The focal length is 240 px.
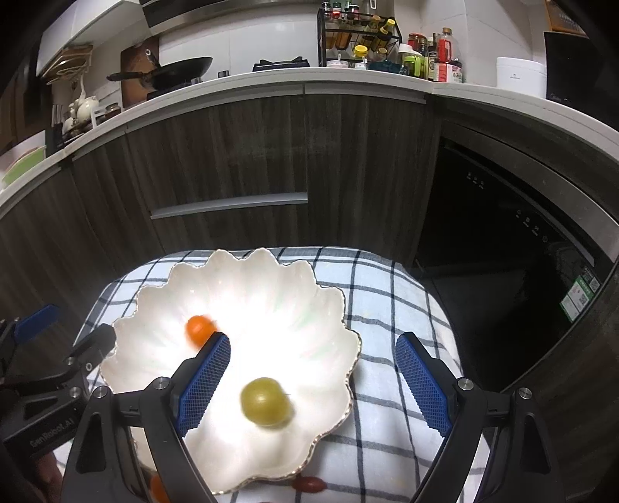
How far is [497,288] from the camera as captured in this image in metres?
0.41

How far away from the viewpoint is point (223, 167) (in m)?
0.65

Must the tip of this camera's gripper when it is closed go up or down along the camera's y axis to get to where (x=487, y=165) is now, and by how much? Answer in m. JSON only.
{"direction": "up", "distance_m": 0.259}

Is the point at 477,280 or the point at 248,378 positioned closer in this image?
the point at 248,378

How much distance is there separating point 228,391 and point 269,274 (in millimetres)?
153

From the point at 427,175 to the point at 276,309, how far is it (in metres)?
0.66

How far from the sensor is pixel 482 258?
466 millimetres

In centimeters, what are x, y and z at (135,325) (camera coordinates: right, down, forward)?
(-22.6, 7.5, 23.5)

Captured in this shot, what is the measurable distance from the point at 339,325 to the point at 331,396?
0.07m

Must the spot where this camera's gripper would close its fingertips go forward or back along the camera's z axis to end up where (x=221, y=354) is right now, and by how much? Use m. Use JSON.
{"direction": "back", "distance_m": 0.030}

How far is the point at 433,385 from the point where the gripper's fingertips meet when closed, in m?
0.08

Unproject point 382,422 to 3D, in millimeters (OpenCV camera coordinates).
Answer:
(70, 155, 195)

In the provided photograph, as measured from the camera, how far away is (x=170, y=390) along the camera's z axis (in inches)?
2.55

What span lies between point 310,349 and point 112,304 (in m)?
0.36

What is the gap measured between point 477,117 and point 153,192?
98.5 cm

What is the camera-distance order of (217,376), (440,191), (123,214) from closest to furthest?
(217,376), (440,191), (123,214)

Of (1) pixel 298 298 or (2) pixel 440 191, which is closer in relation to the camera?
(1) pixel 298 298

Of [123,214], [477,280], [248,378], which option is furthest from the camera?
[123,214]

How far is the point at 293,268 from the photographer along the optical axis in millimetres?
290

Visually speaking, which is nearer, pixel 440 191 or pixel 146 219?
pixel 440 191

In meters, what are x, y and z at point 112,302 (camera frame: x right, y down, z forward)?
(-0.363, 0.065, 0.314)

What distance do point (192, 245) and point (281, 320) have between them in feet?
2.28

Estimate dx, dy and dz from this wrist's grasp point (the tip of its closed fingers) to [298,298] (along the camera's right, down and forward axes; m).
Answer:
(-0.019, 0.002, 0.155)

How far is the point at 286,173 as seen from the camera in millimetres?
675

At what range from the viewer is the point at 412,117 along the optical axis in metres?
0.56

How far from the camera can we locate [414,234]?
2.709ft

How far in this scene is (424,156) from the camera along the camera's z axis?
63.7cm
